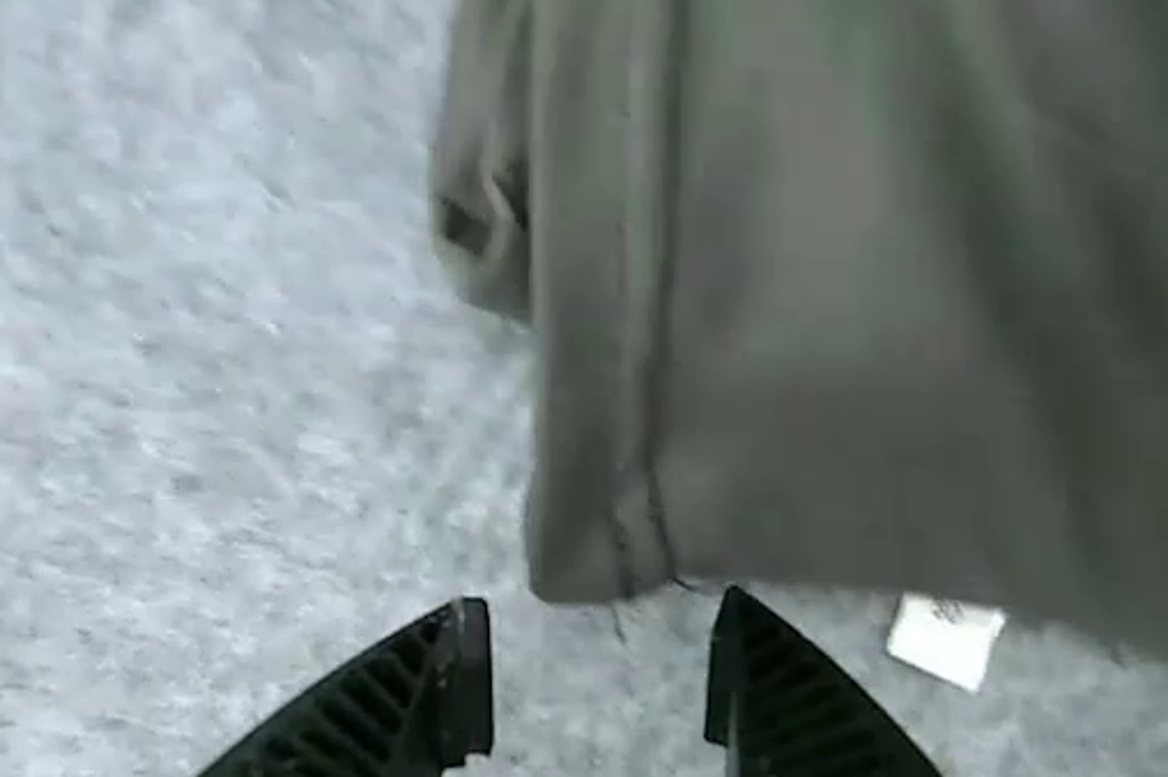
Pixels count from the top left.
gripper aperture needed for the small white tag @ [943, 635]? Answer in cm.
roughly 1.7cm

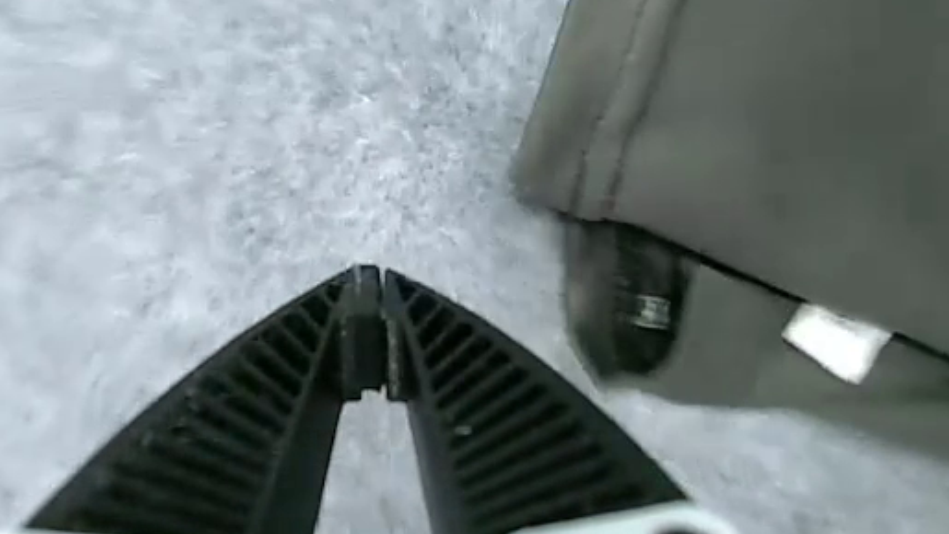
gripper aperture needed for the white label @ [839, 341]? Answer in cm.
roughly 1.1cm

